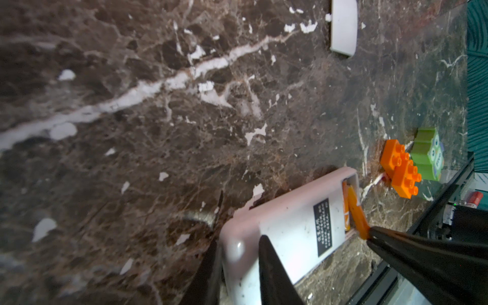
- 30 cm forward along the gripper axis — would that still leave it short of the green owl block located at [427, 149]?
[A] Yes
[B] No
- [B] No
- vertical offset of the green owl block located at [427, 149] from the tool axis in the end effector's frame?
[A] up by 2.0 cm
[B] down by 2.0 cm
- [B] down by 2.0 cm
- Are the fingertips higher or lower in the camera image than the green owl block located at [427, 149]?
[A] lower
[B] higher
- [A] lower
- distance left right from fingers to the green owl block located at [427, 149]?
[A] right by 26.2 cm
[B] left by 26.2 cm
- [A] right by 26.2 cm
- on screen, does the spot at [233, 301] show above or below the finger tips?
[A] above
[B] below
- [B] below
